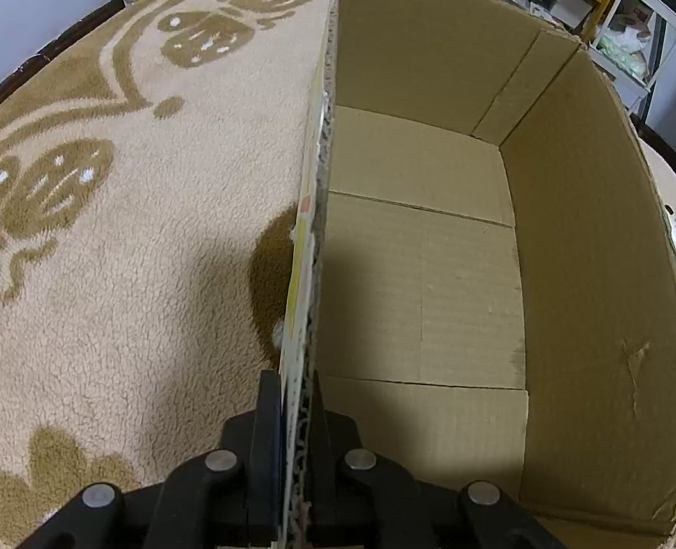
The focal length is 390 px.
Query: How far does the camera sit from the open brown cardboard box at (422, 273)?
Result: 8.3 in
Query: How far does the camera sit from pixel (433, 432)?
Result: 7.1 in
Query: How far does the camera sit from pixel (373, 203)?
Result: 8.7 in
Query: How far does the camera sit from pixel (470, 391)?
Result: 7.6 in
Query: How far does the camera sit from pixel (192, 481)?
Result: 2.7 in
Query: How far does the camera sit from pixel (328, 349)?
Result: 7.4 in
